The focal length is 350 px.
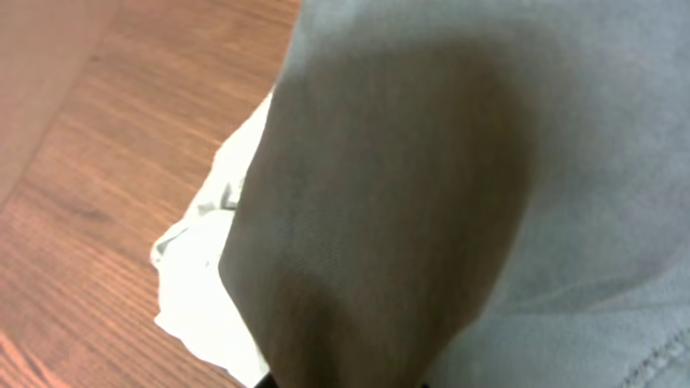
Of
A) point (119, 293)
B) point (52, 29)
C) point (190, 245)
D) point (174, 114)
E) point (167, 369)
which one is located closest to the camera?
point (190, 245)

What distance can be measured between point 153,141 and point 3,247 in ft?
0.56

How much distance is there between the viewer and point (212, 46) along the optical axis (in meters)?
0.30

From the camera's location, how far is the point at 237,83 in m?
0.29

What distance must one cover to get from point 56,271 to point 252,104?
220mm

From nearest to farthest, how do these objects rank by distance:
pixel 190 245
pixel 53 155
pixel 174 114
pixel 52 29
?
1. pixel 190 245
2. pixel 174 114
3. pixel 53 155
4. pixel 52 29

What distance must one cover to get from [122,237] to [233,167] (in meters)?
0.12

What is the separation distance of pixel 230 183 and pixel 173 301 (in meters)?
0.09

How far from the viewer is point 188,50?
1.021 feet

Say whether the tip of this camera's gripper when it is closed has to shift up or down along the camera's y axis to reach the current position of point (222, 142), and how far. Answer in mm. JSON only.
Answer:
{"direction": "up", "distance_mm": 76}

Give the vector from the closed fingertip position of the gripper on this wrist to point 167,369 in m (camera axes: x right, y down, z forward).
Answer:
(-0.132, 0.095, 0.162)

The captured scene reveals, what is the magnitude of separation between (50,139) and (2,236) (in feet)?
0.32

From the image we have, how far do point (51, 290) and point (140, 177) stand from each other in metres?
0.12

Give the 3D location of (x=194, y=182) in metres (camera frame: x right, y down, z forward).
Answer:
(-0.122, -0.010, 0.281)

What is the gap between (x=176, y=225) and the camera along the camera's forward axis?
243 mm

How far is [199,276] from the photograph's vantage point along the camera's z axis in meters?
0.22

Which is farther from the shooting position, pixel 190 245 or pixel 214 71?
pixel 214 71

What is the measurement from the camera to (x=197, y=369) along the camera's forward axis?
252 millimetres

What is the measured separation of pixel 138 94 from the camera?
31.5cm

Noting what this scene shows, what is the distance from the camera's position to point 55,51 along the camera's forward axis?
0.35 metres

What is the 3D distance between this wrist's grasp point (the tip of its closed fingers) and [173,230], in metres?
0.19

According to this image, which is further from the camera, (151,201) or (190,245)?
(151,201)

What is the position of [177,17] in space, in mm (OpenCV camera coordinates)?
(-157, -165, 322)

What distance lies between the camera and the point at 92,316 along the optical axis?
27.9 centimetres

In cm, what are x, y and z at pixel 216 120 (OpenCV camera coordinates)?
(-10.8, -6.2, 28.8)

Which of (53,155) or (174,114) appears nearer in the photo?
(174,114)
